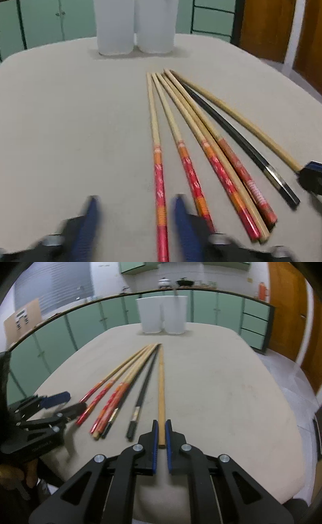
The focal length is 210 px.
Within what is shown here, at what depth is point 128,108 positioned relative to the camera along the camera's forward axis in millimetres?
217

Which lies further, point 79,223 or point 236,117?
point 236,117

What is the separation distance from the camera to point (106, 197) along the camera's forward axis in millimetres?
130

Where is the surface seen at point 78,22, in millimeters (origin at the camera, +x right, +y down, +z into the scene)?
(-732, -1025, 1649)

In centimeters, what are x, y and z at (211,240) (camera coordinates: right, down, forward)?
(2.2, 4.5, 7.8)

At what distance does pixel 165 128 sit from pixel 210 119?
0.050 meters

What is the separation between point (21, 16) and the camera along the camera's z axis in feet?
5.013

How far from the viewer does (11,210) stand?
0.358 ft

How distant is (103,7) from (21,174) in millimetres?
285

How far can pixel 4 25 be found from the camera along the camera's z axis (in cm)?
131.9

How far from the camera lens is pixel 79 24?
1655mm

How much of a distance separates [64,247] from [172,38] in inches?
15.00

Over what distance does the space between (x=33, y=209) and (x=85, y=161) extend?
0.056 meters

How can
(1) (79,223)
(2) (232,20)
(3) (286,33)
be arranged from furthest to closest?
(3) (286,33) > (2) (232,20) > (1) (79,223)

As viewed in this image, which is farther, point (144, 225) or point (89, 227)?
point (144, 225)

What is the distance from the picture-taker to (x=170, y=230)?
0.116 metres

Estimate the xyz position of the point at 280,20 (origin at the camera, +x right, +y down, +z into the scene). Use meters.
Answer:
(1.515, -1.376, 2.026)

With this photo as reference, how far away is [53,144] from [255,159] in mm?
176

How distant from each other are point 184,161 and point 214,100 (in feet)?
0.351

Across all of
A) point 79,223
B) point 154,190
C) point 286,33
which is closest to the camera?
point 79,223

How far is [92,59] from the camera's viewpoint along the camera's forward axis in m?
0.335

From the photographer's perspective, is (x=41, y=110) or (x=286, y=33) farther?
(x=286, y=33)

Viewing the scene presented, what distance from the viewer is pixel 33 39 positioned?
170.0 cm
